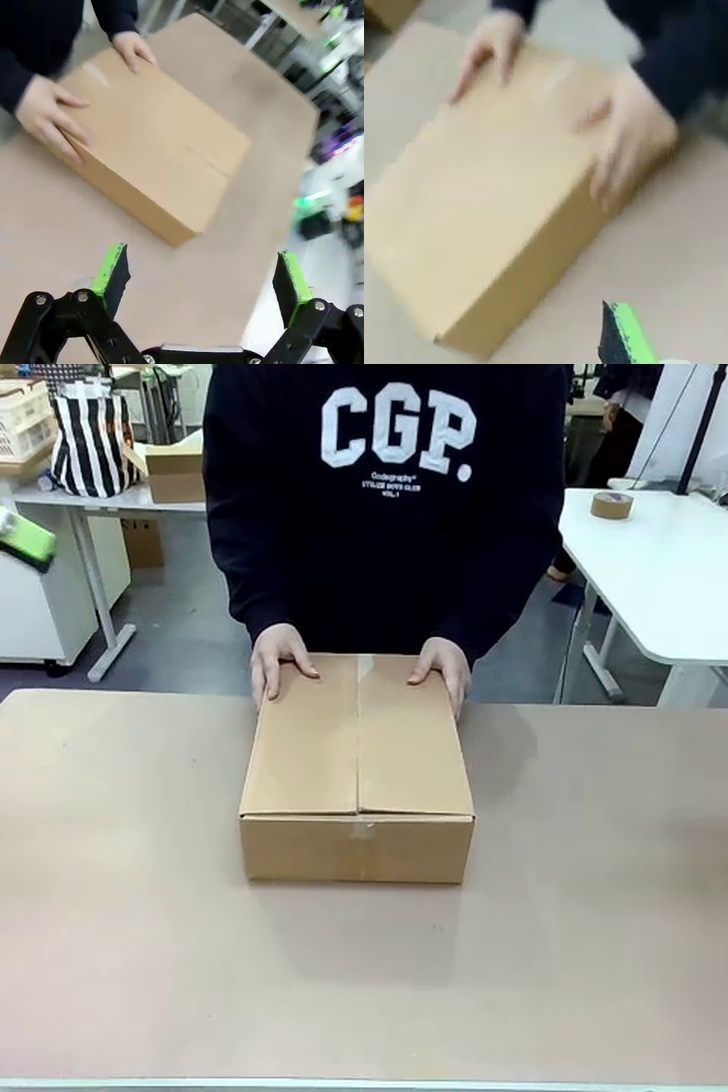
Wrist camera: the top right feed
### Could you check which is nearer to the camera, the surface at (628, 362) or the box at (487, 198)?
the surface at (628, 362)

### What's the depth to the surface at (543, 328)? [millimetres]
approx. 526 millimetres

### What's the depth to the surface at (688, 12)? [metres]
approx. 0.452 metres

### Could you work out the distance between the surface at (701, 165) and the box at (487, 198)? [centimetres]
approx. 26.0 centimetres

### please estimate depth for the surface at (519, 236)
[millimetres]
approx. 477 millimetres

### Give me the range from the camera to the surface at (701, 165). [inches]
approx. 21.9 inches

